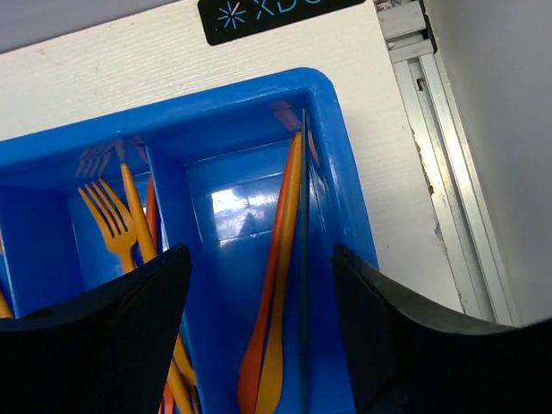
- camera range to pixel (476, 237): 24.8 centimetres
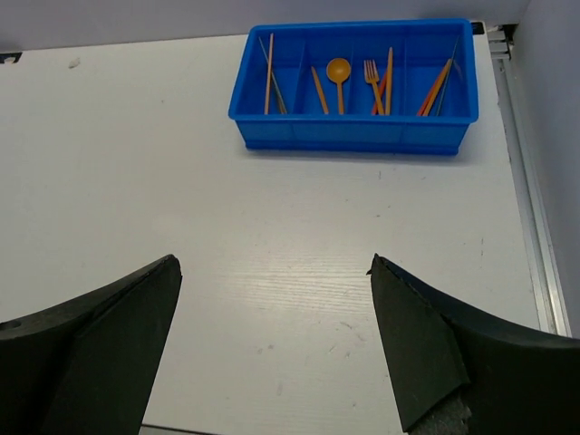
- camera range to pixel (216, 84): 67.2 centimetres
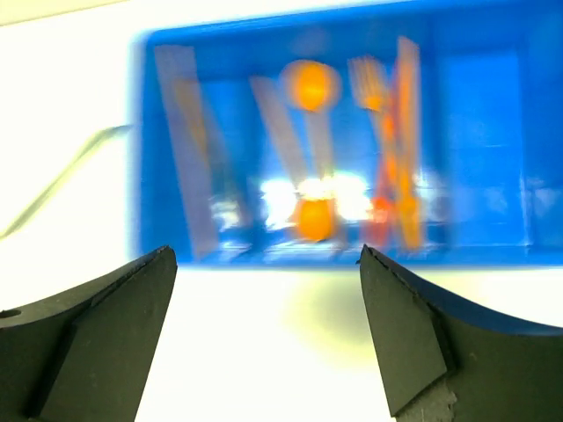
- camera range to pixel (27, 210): 40.3 centimetres
